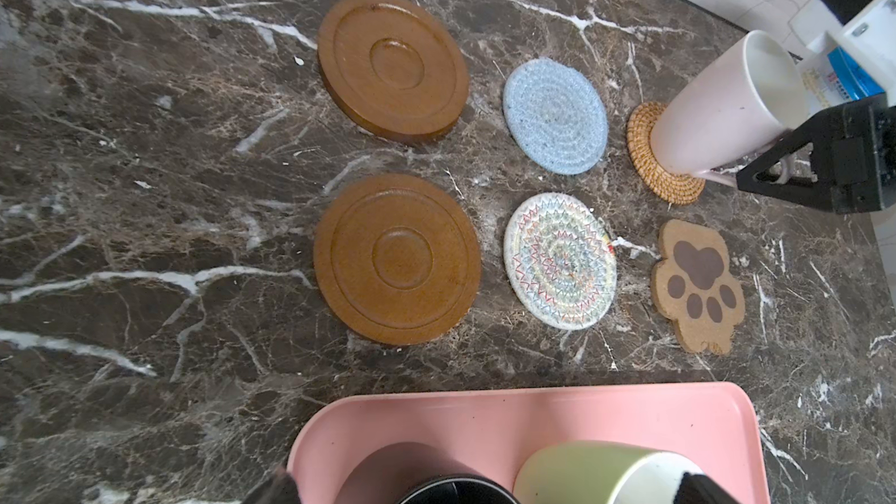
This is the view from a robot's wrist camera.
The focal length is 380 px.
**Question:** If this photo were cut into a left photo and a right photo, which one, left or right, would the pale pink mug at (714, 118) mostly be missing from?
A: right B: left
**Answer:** B: left

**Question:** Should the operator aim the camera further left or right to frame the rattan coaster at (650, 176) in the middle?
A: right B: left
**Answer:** A: right

